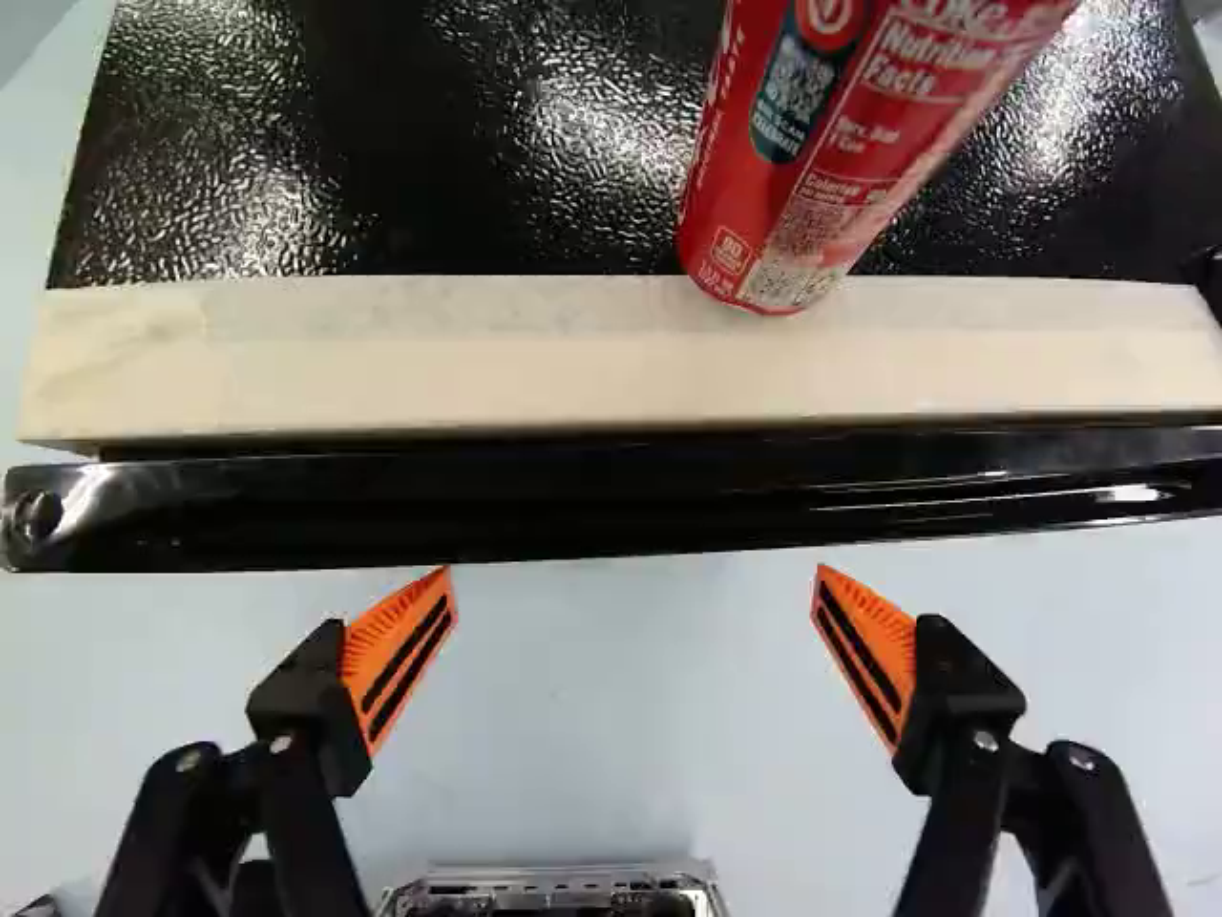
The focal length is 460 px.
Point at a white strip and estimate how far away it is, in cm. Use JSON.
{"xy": [319, 354], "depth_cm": 13.9}
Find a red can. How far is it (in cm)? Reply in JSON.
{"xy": [867, 123], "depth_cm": 8.4}
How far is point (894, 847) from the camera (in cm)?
87.1
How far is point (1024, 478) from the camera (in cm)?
17.0
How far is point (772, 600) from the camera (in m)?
0.946
